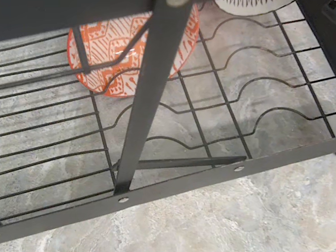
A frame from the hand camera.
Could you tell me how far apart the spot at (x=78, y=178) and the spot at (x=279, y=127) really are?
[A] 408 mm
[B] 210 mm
B
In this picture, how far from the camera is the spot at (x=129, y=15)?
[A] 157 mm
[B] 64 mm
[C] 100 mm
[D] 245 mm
C
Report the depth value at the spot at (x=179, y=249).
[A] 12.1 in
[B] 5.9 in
A
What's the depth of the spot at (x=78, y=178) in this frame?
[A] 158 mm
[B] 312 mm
B
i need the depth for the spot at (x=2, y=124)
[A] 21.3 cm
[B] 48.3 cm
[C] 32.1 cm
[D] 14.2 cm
C
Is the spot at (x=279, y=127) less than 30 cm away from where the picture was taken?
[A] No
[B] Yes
A
